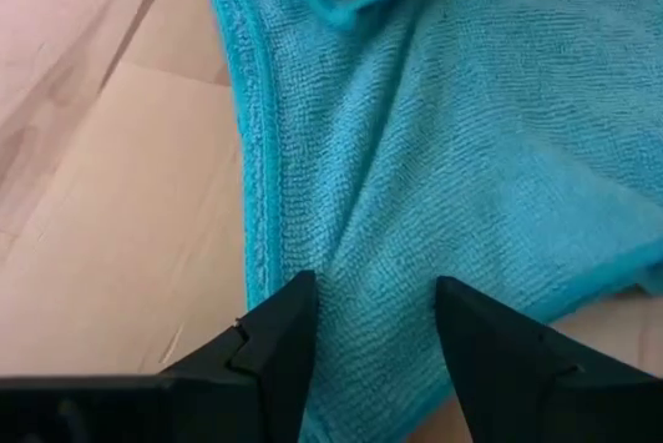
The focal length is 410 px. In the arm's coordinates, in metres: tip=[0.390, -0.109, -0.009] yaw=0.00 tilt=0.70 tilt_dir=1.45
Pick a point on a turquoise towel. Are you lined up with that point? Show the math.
Turquoise towel: pixel (490, 131)
Spot straight below the gripper: (377, 293)
Offset right in the picture ≈ 0.036 m
Offset up in the picture ≈ 0.050 m
Picture right, in the arm's axes = (cos(yaw), sin(yaw)) = (cos(0.00), sin(0.00)) = (1.000, 0.000)
Picture up, in the arm's axes = (-sin(yaw), cos(yaw)) = (0.000, 1.000)
Move = offset right × picture right + offset up × picture up = 0.036 × (1.000, 0.000) + 0.050 × (0.000, 1.000) = (0.036, 0.050) m
Target = tip + move = (0.390, -0.109) + (0.036, 0.050) = (0.426, -0.059) m
Length of the move = √(0.036² + 0.050²) = 0.062 m
Lined up (within 0.02 m)? 0.062 ≥ 0.02, so no
